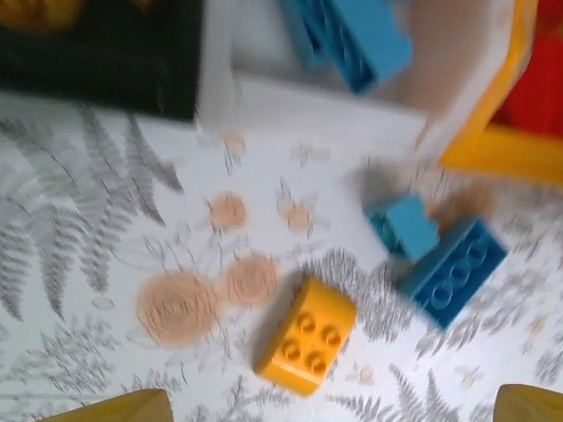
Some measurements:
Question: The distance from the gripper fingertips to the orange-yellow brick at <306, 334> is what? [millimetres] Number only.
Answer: 124

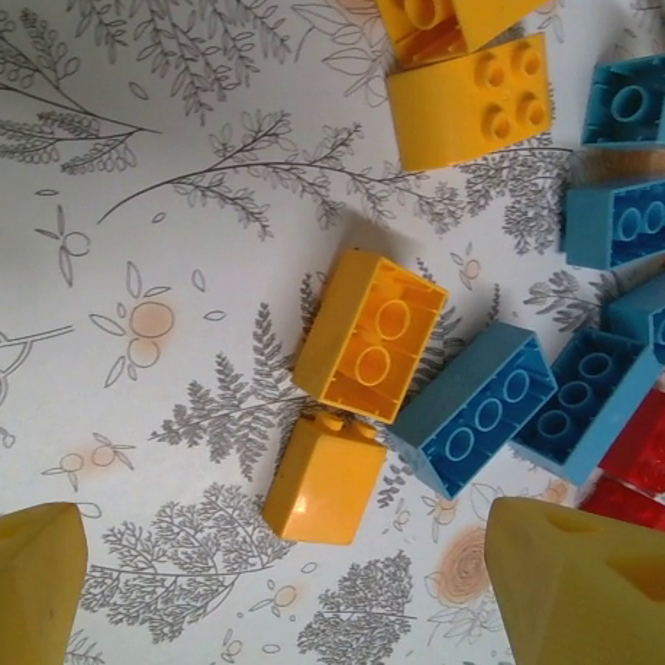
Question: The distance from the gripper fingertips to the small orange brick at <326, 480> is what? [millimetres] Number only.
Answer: 99

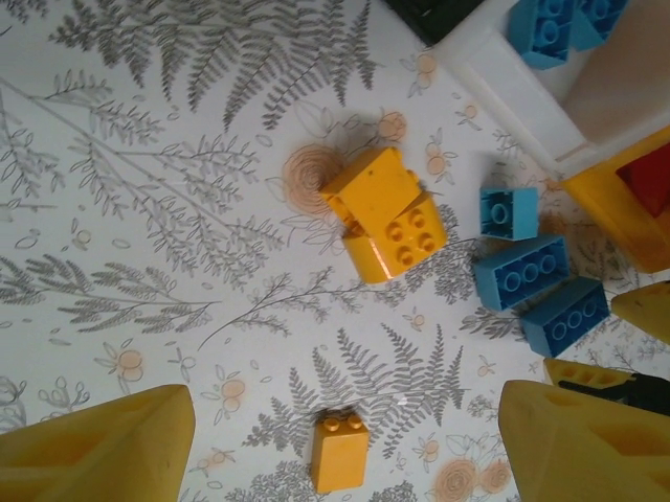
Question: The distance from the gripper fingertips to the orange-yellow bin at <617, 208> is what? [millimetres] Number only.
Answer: 263

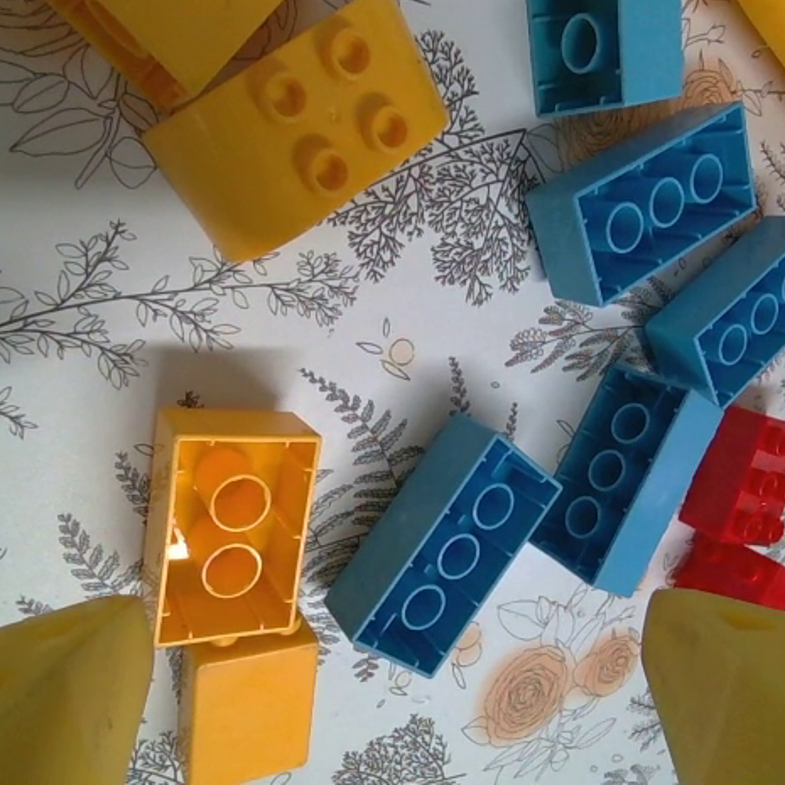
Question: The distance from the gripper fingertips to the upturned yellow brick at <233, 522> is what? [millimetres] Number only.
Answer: 59

